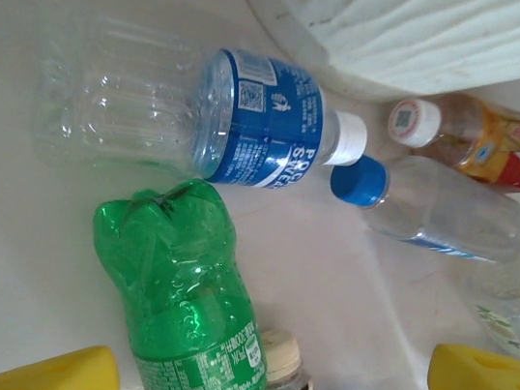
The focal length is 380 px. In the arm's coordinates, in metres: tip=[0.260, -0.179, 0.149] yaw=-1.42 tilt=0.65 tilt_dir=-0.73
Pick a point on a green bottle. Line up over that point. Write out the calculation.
Green bottle: at (184, 312)
Going straight down, the gripper lands at: (181, 301)
Gap right in the picture ≈ 0.001 m
Gap up in the picture ≈ -0.004 m
Picture right, in the arm's axes = (cos(yaw), sin(yaw)) = (cos(-1.42), sin(-1.42)) = (0.150, -0.989)
Picture up, in the arm's axes = (-sin(yaw), cos(yaw)) = (0.989, 0.150)
Move = gap right · picture right + gap up · picture up = 0.001 · (0.150, -0.989) + (-0.004) · (0.989, 0.150) = (-0.004, -0.002) m
Target = tip + move = (0.260, -0.179) + (-0.004, -0.002) = (0.256, -0.181) m
Length of the move = √((-0.004)² + (-0.002)²) = 0.004 m
Lined up before the move (within 0.02 m)? 0.004 < 0.02, so yes
